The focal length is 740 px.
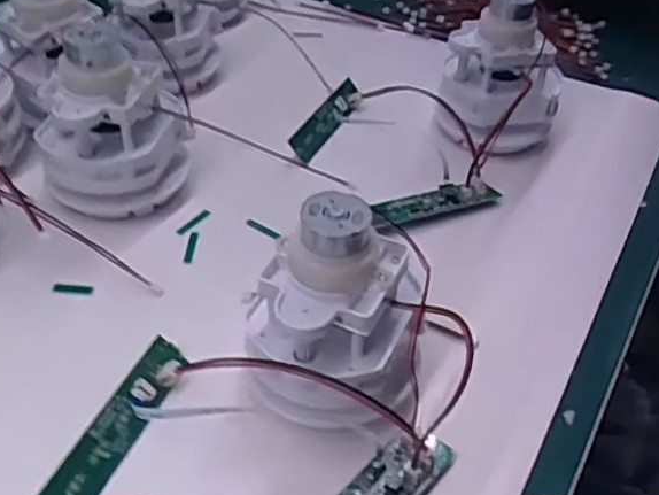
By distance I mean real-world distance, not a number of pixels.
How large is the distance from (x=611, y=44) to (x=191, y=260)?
0.38m

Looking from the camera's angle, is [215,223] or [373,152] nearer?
[215,223]

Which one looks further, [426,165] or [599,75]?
[599,75]

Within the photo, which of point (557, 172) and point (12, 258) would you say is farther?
point (557, 172)

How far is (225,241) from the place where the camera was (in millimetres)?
361

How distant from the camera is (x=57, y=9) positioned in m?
0.38

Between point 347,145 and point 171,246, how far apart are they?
4.94 inches

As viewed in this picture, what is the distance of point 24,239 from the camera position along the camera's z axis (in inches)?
12.93

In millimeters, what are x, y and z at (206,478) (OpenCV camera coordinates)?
(-45, 85, 275)

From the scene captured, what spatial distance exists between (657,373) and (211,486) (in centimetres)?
57.3

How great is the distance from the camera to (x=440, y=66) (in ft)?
1.43

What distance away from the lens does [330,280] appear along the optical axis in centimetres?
25.1

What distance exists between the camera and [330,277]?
0.25 m

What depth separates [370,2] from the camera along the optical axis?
1.890ft

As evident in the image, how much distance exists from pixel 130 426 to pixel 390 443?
0.315 ft

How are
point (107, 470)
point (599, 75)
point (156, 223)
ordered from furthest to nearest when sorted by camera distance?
point (599, 75) → point (156, 223) → point (107, 470)

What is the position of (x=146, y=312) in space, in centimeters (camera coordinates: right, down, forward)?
(-8.1, 2.9, 33.3)

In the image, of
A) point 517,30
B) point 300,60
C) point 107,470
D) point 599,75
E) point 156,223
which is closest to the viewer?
point 107,470

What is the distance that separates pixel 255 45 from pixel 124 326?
212 millimetres

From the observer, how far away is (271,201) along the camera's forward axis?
363 mm

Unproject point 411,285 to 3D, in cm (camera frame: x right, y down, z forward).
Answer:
(3.2, 1.5, 29.0)

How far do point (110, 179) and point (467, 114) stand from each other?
19.5cm

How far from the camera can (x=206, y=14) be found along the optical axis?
45.7 cm
